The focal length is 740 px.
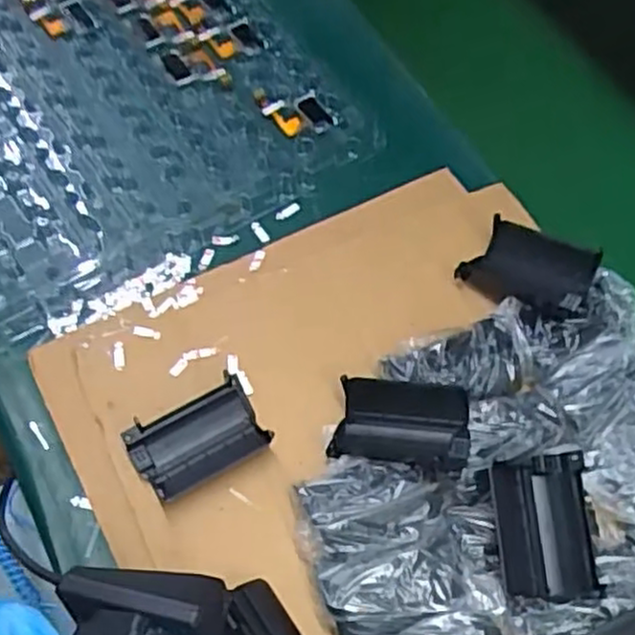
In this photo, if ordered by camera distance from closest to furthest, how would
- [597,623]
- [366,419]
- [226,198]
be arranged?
[597,623]
[366,419]
[226,198]

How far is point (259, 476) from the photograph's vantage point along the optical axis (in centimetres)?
39.7

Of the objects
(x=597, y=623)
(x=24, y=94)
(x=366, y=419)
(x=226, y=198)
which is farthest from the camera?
(x=24, y=94)

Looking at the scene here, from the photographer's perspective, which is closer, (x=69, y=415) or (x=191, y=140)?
(x=69, y=415)

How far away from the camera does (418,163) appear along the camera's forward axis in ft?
1.749

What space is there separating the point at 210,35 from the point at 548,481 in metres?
0.416

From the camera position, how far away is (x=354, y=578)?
34.7cm

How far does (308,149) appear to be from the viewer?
1.742 ft

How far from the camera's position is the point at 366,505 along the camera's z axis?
0.365 metres

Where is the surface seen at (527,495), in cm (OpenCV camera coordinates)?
(10.6, 9.0, 36.7)

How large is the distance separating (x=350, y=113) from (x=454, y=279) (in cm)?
15.1

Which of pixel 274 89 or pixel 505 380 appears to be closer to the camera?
pixel 505 380

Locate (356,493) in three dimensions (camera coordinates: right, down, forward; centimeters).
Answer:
(2.0, 9.0, 36.9)

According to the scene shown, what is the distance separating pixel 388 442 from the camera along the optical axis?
39.2 centimetres

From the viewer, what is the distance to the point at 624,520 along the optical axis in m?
0.375

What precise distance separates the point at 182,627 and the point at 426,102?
416 mm

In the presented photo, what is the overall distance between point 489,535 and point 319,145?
0.970 feet

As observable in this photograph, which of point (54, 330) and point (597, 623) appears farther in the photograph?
point (54, 330)

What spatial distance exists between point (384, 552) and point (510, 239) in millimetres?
218

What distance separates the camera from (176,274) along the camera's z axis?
1.570ft

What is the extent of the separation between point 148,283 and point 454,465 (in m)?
0.224

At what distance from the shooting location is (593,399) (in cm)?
40.2

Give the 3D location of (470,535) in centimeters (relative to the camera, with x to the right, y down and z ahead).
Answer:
(7.7, 11.0, 36.1)
